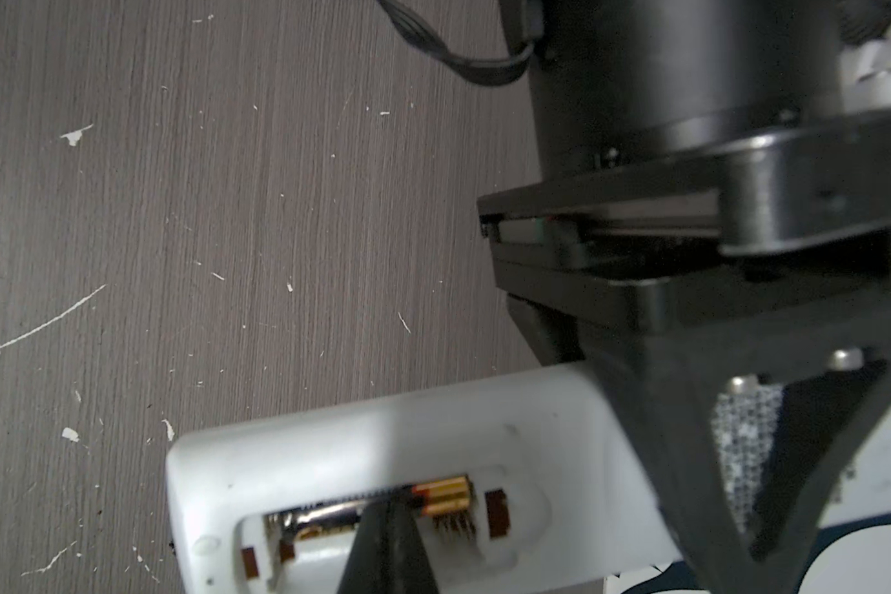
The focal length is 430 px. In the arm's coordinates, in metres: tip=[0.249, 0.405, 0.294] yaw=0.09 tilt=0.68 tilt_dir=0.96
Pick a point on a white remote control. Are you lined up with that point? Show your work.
White remote control: pixel (334, 448)
Where the gripper would land if it went straight down: (219, 358)
Error right in the image ≈ -0.010 m (as if seen from straight overhead; perspective puts the point's pixel right of the landing spot)
Error up in the image ≈ 0.015 m (as if seen from straight overhead; perspective puts the point's pixel below the landing spot)
Image right, in the arm's axes = (cos(yaw), sin(yaw)) = (cos(0.09), sin(0.09)) = (0.996, 0.090)
Image up, in the arm's axes = (-sin(yaw), cos(yaw)) = (-0.090, 0.996)
Move = error right * image right + error up * image up = -0.010 * (0.996, 0.090) + 0.015 * (-0.090, 0.996) = (-0.011, 0.014) m
Goal = tip + move = (0.249, 0.405) + (-0.011, 0.014) = (0.238, 0.419) m
Length of the move = sqrt((-0.011)^2 + 0.014^2) = 0.018 m
Lined up (within 0.02 m)? 0.018 < 0.02, so yes
